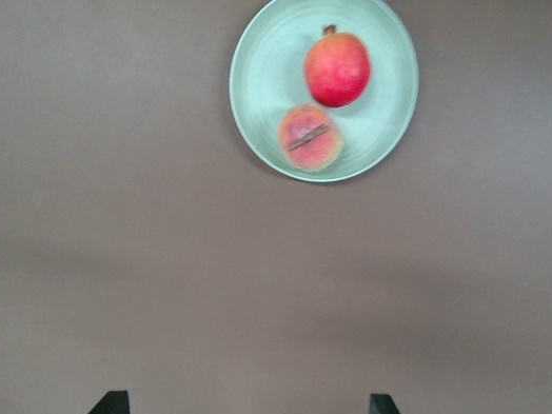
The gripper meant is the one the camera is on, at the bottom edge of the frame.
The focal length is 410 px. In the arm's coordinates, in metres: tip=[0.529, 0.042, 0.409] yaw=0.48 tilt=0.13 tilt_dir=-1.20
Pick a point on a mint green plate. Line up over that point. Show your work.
Mint green plate: pixel (269, 84)
Going straight down, the gripper lands at: (272, 227)
Gap right in the picture ≈ -0.003 m
Gap up in the picture ≈ 0.183 m
Picture right, in the arm's axes = (cos(yaw), sin(yaw)) = (cos(0.48), sin(0.48)) = (0.887, 0.462)
Picture up, in the arm's axes = (-sin(yaw), cos(yaw)) = (-0.462, 0.887)
Move = gap right · picture right + gap up · picture up = -0.003 · (0.887, 0.462) + 0.183 · (-0.462, 0.887) = (-0.087, 0.161) m
New position = tip + move = (0.529, 0.042) + (-0.087, 0.161) = (0.442, 0.203) m
Length of the move = √((-0.087)² + 0.161²) = 0.183 m
Lined up before the move (within 0.02 m)? 0.183 ≥ 0.02, so no
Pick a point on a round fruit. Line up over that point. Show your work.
Round fruit: pixel (336, 67)
Going straight down, the gripper lands at: (272, 227)
Gap right in the picture ≈ 0.074 m
Gap up in the picture ≈ 0.189 m
Picture right, in the arm's axes = (cos(yaw), sin(yaw)) = (cos(0.48), sin(0.48)) = (0.887, 0.462)
Picture up, in the arm's axes = (-sin(yaw), cos(yaw)) = (-0.462, 0.887)
Move = gap right · picture right + gap up · picture up = 0.074 · (0.887, 0.462) + 0.189 · (-0.462, 0.887) = (-0.022, 0.202) m
New position = tip + move = (0.529, 0.042) + (-0.022, 0.202) = (0.507, 0.244) m
Length of the move = √((-0.022)² + 0.202²) = 0.203 m
Lined up before the move (within 0.02 m)? 0.203 ≥ 0.02, so no
